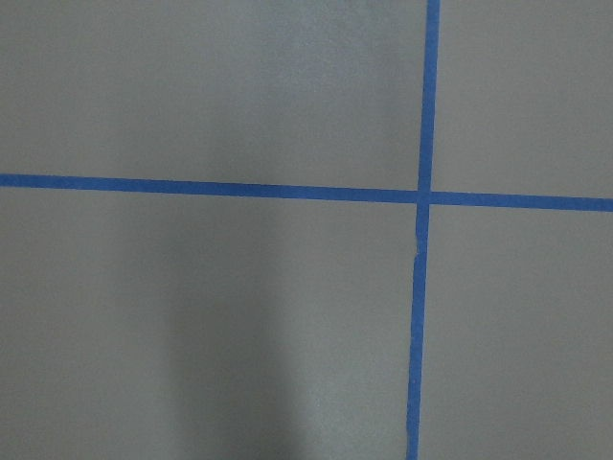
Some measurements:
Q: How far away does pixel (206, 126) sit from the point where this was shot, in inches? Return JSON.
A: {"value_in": 13.6}
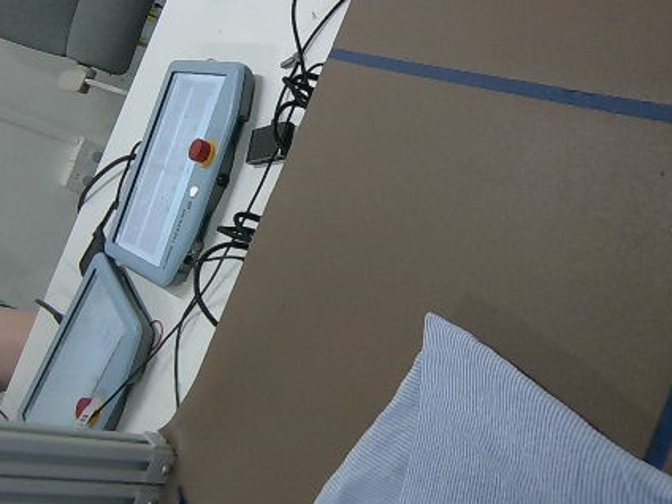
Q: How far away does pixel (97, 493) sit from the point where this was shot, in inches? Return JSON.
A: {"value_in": 24.3}
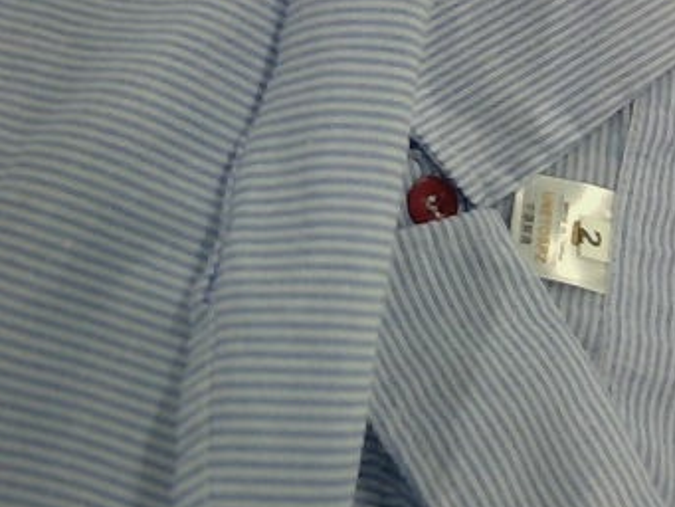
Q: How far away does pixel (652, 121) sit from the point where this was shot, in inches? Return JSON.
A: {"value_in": 8.8}
